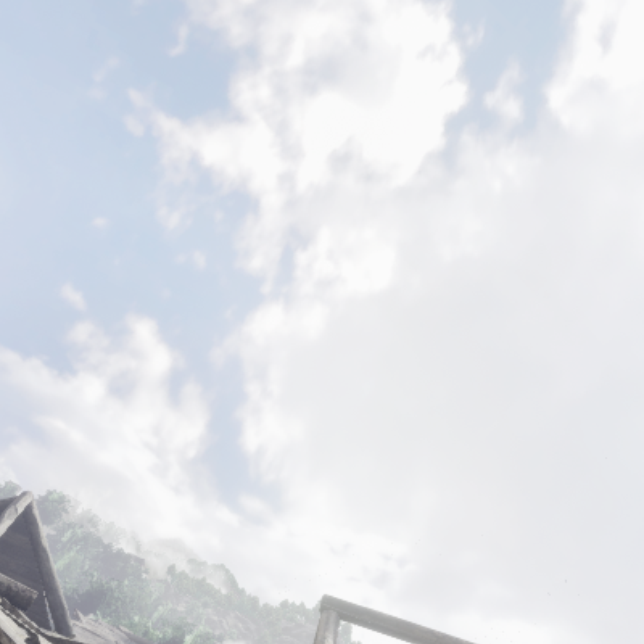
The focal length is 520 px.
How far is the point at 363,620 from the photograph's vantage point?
12.9 metres

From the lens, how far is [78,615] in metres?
30.8

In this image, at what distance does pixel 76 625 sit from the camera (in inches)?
1190

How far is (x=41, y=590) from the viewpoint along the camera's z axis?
17.2 m

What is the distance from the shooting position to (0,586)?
12.7 meters

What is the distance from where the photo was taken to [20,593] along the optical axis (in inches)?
505

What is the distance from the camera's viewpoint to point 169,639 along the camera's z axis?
4127 centimetres

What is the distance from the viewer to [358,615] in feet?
42.3

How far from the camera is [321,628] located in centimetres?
1199
